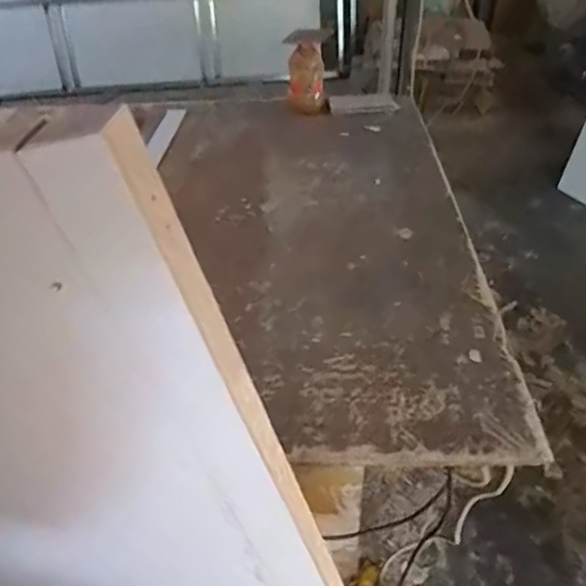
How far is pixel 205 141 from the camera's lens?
1366 mm

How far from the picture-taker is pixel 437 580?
1.348m

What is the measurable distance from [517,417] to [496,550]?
79.7 cm

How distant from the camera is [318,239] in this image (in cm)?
109.9

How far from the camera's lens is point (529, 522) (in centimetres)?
141.9

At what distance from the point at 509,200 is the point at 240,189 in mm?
1724

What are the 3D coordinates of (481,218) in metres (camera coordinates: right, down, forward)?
(0.827, -0.328, 2.456)

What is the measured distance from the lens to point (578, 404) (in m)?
1.696

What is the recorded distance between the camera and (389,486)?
1.513 metres

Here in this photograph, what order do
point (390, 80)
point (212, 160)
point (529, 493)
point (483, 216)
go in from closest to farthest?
1. point (212, 160)
2. point (529, 493)
3. point (390, 80)
4. point (483, 216)

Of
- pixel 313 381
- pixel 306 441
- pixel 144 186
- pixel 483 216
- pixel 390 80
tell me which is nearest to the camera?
pixel 144 186

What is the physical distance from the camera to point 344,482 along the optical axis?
0.944 meters

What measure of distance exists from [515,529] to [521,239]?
1.372 m

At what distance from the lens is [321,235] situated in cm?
110.8

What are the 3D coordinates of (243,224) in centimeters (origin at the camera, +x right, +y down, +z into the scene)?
(-10.0, -14.0, 114.1)

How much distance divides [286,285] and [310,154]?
1.509 feet

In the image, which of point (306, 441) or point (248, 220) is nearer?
point (306, 441)

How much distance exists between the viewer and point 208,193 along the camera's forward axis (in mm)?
1207

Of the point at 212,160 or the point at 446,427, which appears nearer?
the point at 446,427

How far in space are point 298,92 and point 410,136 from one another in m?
0.304

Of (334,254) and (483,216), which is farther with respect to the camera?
(483,216)

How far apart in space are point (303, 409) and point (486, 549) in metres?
0.891

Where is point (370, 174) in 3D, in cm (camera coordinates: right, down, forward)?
(17.3, -26.7, 125.9)
